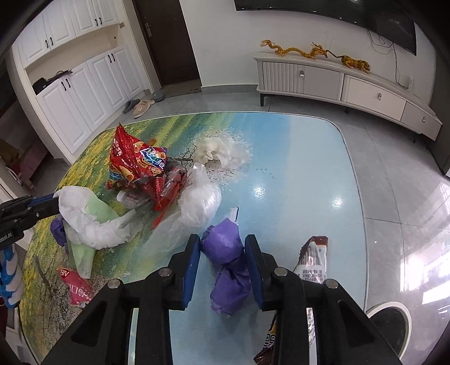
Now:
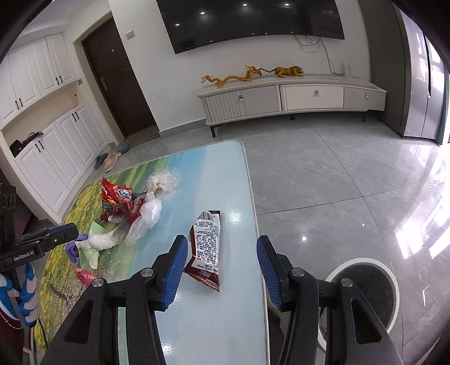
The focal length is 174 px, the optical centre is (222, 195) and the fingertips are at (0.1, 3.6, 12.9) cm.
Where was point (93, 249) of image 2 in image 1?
[85, 246]
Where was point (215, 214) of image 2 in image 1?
[320, 245]
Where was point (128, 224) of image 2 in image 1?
[150, 214]
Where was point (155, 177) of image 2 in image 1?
[212, 140]
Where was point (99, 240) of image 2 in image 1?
[95, 236]
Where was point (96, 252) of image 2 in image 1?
[91, 251]
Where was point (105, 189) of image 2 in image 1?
[119, 145]
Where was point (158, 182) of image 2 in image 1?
[216, 150]
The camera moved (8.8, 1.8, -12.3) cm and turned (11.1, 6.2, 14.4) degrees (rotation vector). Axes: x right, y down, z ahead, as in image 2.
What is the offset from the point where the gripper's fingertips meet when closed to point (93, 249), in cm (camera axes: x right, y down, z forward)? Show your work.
In image 1: (85, 246)
Lens distortion: large, but it has little effect on this depth
Corrected for the turn = (85, 246) rotated by (-11.1, -6.2, -14.4) degrees = (60, 337)
Shift in y = 337 - 249 = 88 px
Pixels from centre = 337 - 195 = 142 px
Depth = (focal length · move down - pixels from centre · move ahead) / shift = (174 · 1.8 - 142 · (-12.3)) / 88 = (313.2 - (-1746.6)) / 88 = 2059.8 / 88 = 23.4 cm
Right of the camera ≈ -22.9 cm
Down from the camera ≈ 9.5 cm
From the fingertips = (right, down, depth) - fingertips = (-22.9, 9.5, 23.4) - (0.1, 3.6, 12.9) = (-23.0, 5.9, 10.5) cm
Between the fingers? no
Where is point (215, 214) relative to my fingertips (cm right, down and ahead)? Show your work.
In image 1: (320, 245)
Lens distortion: too large to triangulate
Depth by eye ≈ 24.0 cm
Right of the camera = (x - centre x) · depth / focal length = (215 - 222) · 24.0 / 174 = -1.0 cm
Down from the camera = (y - centre y) · depth / focal length = (214 - 195) · 24.0 / 174 = 2.6 cm
From the fingertips = (right, down, depth) - fingertips = (-1.0, 2.6, 24.0) - (0.1, 3.6, 12.9) = (-1.1, -1.0, 11.1) cm
Between the fingers? no
